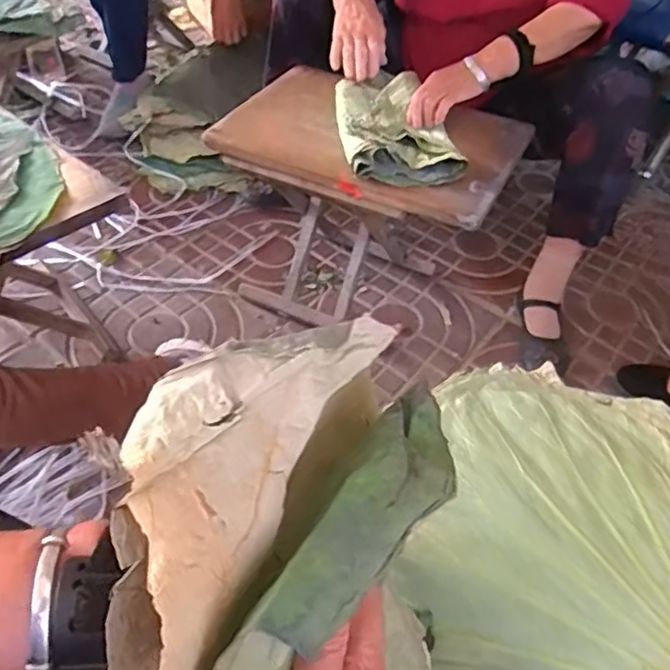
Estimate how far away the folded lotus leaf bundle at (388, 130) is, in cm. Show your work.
Edge pixels: (345, 156), (465, 157)
Actual span: about 19.4 cm
Span in the image = sqrt((465 - 345)^2 + (157 - 156)^2) = 120 px
Focal length: about 610 px
Distance from the camera = focal length * actual span / span in the image = 610 * 19.4 / 120 = 98.6 cm
